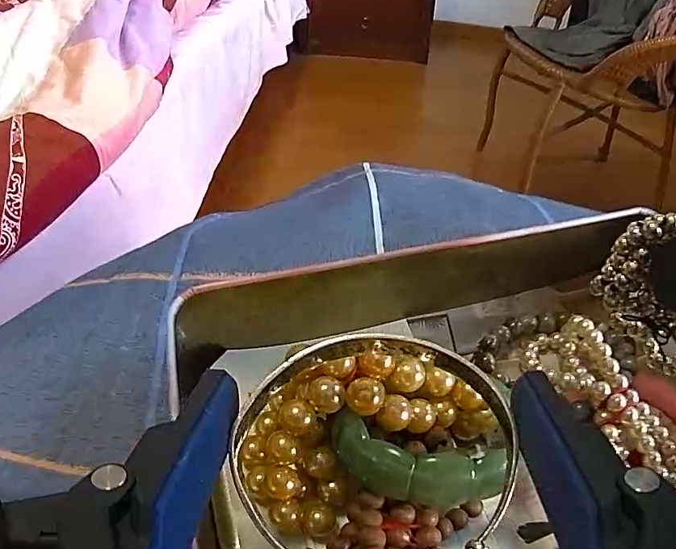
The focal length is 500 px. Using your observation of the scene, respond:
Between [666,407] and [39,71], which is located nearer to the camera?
[666,407]

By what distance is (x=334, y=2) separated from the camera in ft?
5.718

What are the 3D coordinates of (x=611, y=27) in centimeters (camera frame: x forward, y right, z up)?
(102.3, 69.9, 63.3)

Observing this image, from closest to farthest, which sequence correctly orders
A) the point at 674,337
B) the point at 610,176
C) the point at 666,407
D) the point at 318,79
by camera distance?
the point at 674,337 → the point at 666,407 → the point at 610,176 → the point at 318,79

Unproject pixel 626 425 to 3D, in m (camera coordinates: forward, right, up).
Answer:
(0.141, 0.095, -0.052)

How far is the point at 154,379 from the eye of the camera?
0.179 metres

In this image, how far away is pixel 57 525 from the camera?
0.217ft

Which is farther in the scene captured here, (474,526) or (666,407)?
(666,407)

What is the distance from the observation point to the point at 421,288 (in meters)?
0.185

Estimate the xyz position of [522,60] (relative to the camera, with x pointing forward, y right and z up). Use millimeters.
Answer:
(977, 407, 476)

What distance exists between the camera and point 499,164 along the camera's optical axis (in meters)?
1.381

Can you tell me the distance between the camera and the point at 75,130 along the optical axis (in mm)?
480

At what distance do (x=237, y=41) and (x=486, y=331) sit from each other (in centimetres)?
110.4

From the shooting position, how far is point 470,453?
0.436ft

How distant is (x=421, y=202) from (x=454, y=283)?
0.075 metres

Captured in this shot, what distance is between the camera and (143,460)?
0.082 meters

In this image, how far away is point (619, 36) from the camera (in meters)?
0.972

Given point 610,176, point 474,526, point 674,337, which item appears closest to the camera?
point 674,337

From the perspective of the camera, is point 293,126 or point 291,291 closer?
point 291,291

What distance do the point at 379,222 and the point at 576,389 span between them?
12.3 centimetres

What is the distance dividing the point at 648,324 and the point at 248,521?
0.437 feet

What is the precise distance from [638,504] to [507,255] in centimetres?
12.9
